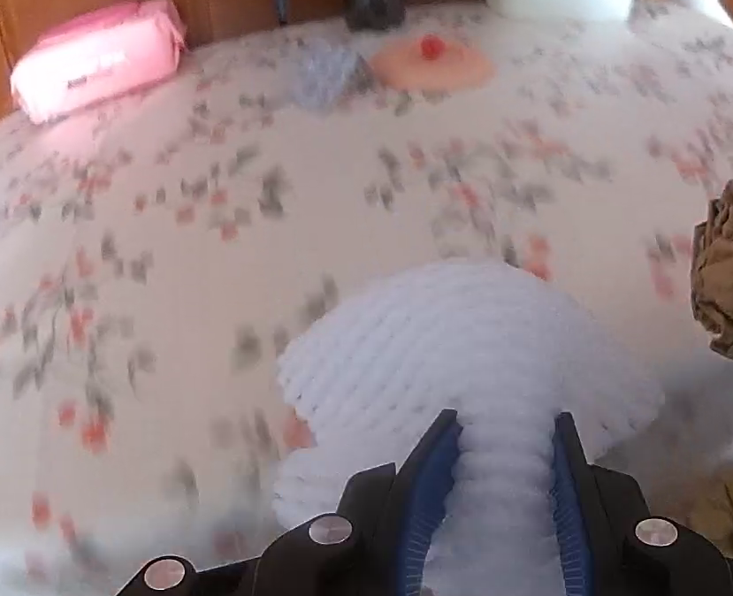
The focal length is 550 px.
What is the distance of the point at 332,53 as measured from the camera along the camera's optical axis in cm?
36.5

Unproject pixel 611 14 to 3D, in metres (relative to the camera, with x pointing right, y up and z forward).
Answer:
(0.249, 0.312, 0.489)

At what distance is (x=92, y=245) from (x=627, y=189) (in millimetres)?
309

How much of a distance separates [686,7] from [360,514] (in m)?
0.619

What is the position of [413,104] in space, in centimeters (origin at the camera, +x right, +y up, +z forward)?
(2.9, 13.5, 36.4)

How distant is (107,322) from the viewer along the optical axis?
24.6 cm

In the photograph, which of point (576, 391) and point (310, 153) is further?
point (310, 153)

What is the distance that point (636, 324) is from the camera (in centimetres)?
20.9

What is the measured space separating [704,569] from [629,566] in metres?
0.011

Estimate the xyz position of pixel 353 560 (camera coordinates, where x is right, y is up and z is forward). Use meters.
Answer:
(-0.004, -0.039, 0.076)

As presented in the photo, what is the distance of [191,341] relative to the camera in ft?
0.759

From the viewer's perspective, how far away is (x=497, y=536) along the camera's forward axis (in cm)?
12.0

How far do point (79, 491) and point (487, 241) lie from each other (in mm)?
213

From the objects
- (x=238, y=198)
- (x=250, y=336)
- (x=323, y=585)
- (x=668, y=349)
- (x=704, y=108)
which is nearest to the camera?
(x=323, y=585)

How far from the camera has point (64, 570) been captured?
0.174 m

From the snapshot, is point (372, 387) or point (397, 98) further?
point (397, 98)

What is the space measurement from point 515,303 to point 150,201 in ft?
0.827

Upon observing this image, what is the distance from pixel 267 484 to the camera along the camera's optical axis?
18.1cm

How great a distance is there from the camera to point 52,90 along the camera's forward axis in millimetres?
415

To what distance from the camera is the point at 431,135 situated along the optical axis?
1.085ft

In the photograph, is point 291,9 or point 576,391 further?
point 291,9

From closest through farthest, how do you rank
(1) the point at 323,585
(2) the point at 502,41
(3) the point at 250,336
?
(1) the point at 323,585
(3) the point at 250,336
(2) the point at 502,41

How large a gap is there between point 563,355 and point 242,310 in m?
0.150
